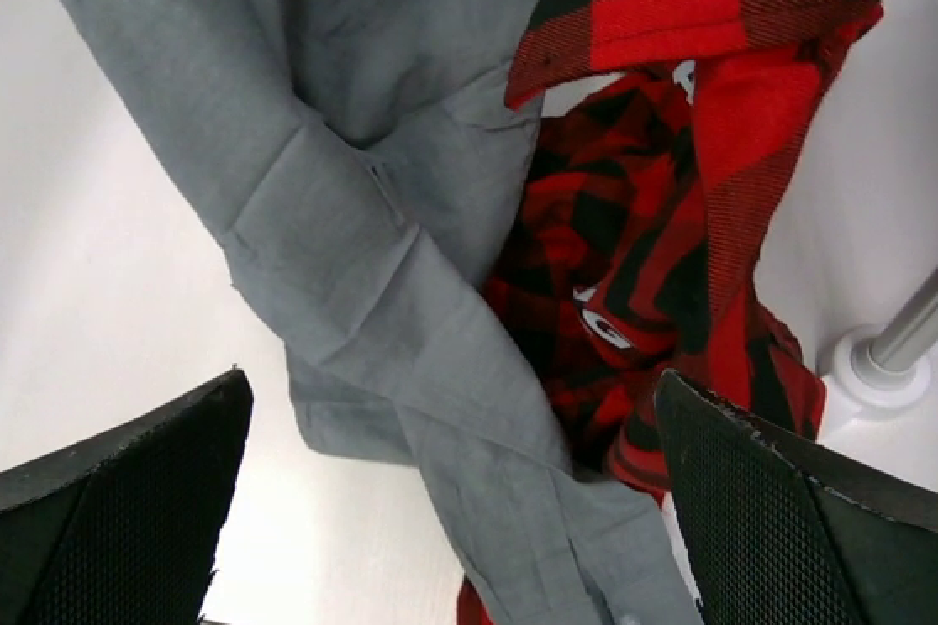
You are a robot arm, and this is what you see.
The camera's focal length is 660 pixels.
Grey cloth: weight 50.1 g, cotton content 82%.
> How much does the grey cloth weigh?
The grey cloth weighs 50.1 g.
> Would moving the gripper 2 in in its pointing direction leave it still before the metal post seen at (933, 316)?
Yes.
> Looking at the gripper, is the metal post seen at (933, 316) off to its left or its right?
right
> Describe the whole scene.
A crumpled grey cloth and a red and black checked cloth lie together on a white surface. The two dark, textured fingers of a gripper reach in from the lower left and lower right. At the right edge, a metal post rises from a round white base.
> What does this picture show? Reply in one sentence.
It shows a gripper's open fingers in front of two rumpled pieces of fabric, one plain and grey and the other checked in red and black, on a white surface.
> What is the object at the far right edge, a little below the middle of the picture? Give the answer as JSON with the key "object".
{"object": "metal post with a round white base"}
